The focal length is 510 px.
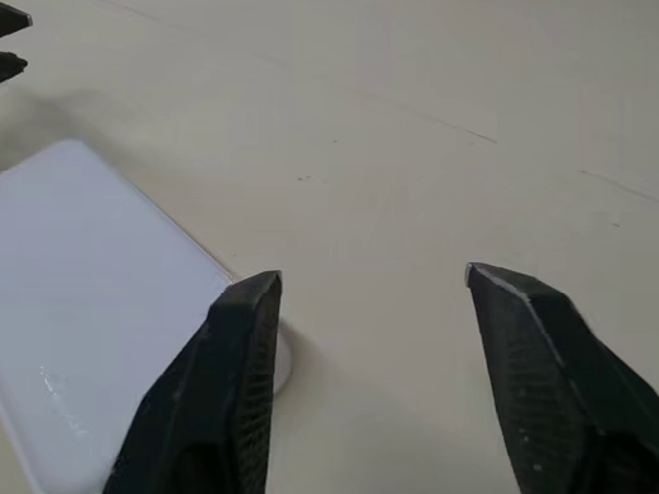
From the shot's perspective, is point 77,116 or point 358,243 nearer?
point 358,243

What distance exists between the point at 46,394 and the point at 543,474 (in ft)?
0.526

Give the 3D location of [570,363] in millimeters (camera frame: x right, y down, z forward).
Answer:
(31, 15, 65)

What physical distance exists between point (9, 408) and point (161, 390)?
136mm

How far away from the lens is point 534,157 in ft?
0.793

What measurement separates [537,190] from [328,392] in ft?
0.437

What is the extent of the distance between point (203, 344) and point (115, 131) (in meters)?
0.285

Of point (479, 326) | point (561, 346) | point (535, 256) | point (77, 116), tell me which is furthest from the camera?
point (77, 116)

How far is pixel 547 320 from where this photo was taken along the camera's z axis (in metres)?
0.072

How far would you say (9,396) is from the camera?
6.72 inches

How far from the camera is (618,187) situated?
221 mm

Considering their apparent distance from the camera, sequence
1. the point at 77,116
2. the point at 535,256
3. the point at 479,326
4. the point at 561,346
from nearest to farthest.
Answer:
the point at 561,346, the point at 479,326, the point at 535,256, the point at 77,116

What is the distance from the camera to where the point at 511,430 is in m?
0.079

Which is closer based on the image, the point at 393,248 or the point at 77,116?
the point at 393,248

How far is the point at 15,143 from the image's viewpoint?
0.328m

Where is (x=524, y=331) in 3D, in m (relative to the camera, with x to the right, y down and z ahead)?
(0.029, 0.013, 0.075)

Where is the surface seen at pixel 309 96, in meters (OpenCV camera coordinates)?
(-0.013, -0.094, 0.311)

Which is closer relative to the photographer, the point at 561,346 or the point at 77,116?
the point at 561,346

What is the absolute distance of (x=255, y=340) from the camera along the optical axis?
0.075 m

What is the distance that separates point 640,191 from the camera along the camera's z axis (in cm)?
21.7

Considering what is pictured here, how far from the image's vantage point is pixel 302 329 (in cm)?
19.3

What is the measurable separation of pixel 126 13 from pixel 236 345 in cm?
49.5
